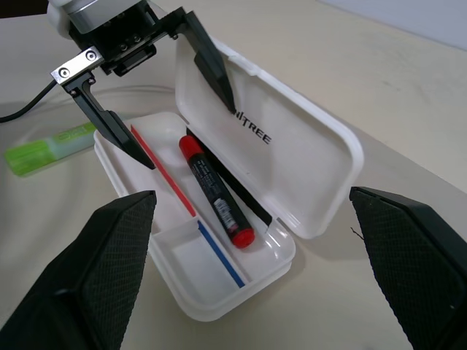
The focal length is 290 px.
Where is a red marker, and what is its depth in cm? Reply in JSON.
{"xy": [238, 230], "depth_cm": 20.0}
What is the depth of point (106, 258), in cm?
6.4
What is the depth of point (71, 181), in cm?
23.3
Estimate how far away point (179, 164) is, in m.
0.257
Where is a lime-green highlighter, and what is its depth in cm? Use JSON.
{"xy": [25, 158], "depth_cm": 23.8}
